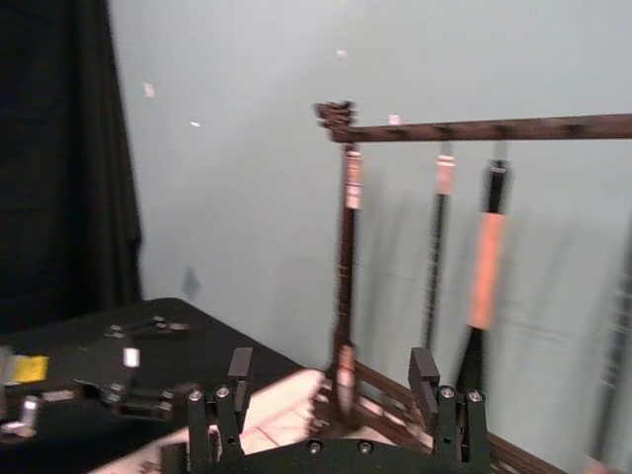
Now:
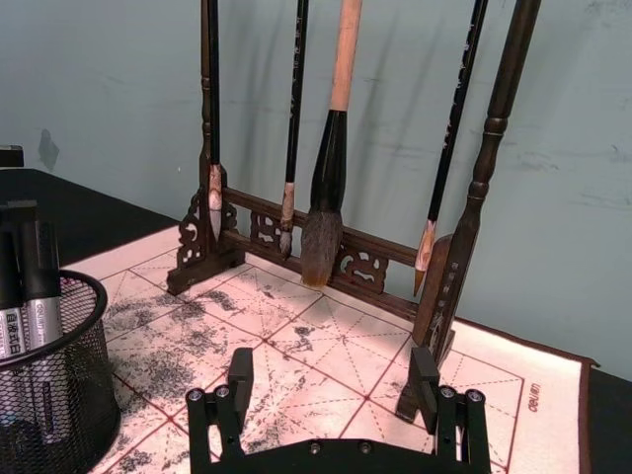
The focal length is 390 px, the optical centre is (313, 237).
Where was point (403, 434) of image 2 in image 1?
out of view
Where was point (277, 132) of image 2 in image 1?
[402, 297]
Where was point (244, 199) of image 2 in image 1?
[375, 380]
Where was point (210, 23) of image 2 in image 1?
[351, 228]
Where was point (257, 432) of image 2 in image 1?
out of view
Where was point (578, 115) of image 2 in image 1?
out of view
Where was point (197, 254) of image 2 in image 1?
[327, 423]
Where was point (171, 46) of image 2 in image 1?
[304, 213]
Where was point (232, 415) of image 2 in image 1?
on the gripper
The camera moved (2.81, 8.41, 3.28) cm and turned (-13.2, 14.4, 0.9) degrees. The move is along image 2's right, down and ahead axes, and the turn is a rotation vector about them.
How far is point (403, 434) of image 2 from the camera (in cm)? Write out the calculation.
In image 1: out of view, so can't triangulate
Depth by eye ≈ 26.6 cm
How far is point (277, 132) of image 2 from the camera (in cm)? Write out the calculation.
In image 1: (402, 297)
Lens distortion: small
Corrected for the turn = (402, 297) rotated by (13.2, -14.4, -0.9) degrees = (302, 205)
Parallax in y = 205 - 132 = 73 px
Pixels from centre = 205 - 237 = -32 px
Depth = (focal length * move down - pixels from centre * move ahead) / parallax = (390 * 8.41 - (-32) * 3.28) / 73 = (3279.9 - (-104.96)) / 73 = 3384.86 / 73 = 46.4 cm
